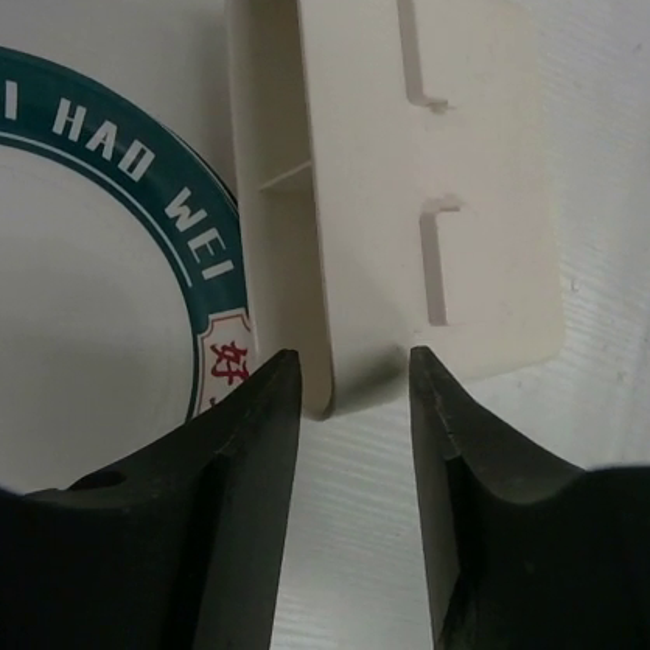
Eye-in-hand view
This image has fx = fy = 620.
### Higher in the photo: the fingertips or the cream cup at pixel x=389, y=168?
The cream cup at pixel x=389, y=168.

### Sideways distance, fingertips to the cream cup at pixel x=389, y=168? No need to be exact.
9 millimeters to the right.

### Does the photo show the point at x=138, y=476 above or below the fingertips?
Below.

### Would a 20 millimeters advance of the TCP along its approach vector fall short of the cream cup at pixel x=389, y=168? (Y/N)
Y.

